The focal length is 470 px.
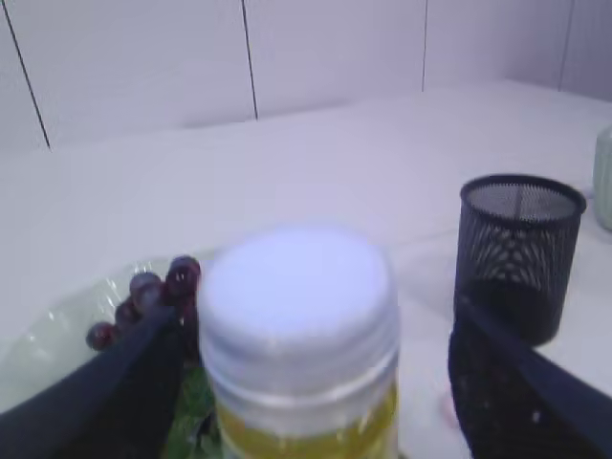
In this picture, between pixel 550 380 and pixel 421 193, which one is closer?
pixel 550 380

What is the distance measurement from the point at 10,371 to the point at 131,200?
0.370 meters

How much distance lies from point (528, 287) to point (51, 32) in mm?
802

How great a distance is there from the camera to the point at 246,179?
0.682 m

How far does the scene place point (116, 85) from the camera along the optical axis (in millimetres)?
850

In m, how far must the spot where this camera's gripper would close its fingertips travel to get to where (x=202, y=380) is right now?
0.176

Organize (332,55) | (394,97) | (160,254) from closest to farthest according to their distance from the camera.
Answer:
(160,254), (332,55), (394,97)

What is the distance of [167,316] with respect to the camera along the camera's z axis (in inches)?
4.29

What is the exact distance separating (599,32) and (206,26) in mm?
947

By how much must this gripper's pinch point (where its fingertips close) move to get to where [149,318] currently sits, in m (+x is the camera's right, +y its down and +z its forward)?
(-0.038, -0.008, -0.012)

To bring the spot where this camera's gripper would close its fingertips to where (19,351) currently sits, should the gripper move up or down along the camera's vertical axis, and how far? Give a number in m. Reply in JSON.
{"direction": "down", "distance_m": 0.057}

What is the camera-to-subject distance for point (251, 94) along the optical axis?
0.936m

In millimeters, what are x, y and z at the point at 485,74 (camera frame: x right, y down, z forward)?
(419, -327, 1107)

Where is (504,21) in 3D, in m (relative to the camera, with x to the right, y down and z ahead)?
(0.443, -0.430, 1.058)

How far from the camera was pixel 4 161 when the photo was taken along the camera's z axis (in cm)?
83.9

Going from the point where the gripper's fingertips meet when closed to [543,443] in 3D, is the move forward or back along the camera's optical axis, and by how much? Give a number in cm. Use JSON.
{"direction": "back", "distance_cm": 4.5}

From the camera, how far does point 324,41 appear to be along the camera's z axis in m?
0.939

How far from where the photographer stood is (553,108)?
34.55 inches

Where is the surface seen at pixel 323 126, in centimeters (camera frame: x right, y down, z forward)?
(3.4, -16.5, 88.8)

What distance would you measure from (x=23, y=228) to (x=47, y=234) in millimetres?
47

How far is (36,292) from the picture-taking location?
18.11 inches

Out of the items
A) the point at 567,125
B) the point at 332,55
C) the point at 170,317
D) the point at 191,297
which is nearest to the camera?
the point at 170,317

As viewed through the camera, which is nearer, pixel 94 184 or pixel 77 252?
pixel 77 252

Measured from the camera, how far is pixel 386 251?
1.579 feet

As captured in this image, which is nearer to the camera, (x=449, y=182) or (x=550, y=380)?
(x=550, y=380)

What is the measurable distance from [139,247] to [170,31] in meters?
0.476

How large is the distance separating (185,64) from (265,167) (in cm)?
30.3
